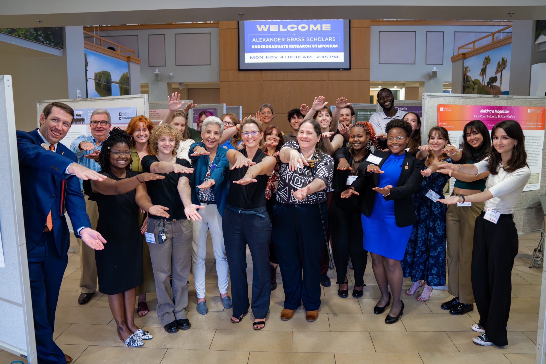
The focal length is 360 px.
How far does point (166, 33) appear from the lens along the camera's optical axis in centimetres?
1326

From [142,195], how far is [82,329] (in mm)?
1372

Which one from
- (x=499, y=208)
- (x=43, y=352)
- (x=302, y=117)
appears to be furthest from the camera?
(x=302, y=117)

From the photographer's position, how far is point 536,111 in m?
4.29

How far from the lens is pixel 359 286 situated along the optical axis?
3670mm

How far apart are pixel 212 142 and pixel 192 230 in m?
0.78

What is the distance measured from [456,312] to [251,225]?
82.2 inches

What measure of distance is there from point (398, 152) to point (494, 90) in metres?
11.1

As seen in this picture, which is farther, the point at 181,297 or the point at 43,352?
the point at 181,297

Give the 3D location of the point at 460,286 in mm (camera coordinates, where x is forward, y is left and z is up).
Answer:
(3334, -1742, -975)

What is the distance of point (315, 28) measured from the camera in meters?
10.0

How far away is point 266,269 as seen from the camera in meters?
3.07

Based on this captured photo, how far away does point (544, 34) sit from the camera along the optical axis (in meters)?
8.34

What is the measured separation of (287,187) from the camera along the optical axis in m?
3.00

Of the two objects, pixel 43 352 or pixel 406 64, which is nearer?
pixel 43 352

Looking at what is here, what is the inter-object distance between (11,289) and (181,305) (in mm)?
1447

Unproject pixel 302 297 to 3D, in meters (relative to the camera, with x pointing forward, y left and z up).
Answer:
(3.27, -0.27, -1.06)

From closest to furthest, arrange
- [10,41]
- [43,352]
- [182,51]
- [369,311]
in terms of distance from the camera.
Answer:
[43,352]
[369,311]
[10,41]
[182,51]

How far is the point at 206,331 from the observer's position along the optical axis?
9.99 feet

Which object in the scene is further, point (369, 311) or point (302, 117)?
point (302, 117)

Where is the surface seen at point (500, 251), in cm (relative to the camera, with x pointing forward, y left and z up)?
(264, -168, -51)

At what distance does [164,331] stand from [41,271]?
121 cm

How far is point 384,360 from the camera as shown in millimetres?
2605
